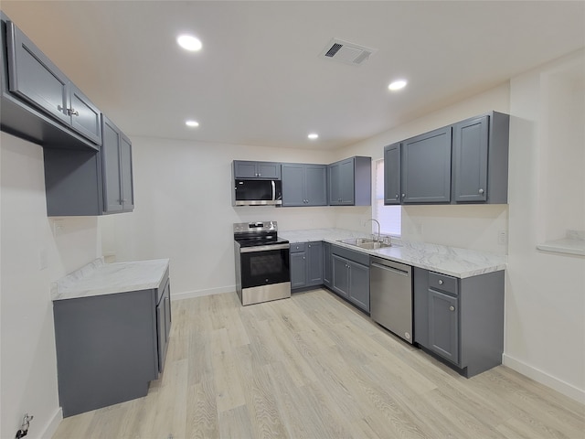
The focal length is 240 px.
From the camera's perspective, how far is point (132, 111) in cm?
275

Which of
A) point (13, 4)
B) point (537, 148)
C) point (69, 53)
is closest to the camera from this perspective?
point (13, 4)

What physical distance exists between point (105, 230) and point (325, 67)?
4.39m

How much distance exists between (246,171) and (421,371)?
348cm

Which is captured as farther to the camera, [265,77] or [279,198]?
[279,198]

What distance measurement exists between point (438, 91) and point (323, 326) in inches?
114

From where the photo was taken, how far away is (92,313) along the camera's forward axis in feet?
5.90

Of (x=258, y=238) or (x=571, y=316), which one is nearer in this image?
(x=571, y=316)

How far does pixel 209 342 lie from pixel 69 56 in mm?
2845

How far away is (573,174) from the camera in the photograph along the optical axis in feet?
6.96

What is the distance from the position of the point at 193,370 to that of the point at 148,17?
274 centimetres

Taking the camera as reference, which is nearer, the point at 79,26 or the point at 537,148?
the point at 79,26

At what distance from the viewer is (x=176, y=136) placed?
149 inches

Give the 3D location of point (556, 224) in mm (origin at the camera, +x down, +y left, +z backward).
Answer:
(44, -2316, -2107)

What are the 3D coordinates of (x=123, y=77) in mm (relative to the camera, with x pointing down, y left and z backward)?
(-1204, 1429, -2033)

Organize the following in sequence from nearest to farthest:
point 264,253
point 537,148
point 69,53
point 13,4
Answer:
point 13,4 < point 69,53 < point 537,148 < point 264,253

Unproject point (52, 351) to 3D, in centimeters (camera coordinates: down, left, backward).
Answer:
(93, 169, -169)

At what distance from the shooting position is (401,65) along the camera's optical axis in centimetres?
194

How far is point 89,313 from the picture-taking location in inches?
70.6

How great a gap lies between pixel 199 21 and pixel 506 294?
3.30 metres

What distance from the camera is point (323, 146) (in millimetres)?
4703

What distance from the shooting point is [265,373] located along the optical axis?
86.9 inches

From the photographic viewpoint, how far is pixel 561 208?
6.95ft
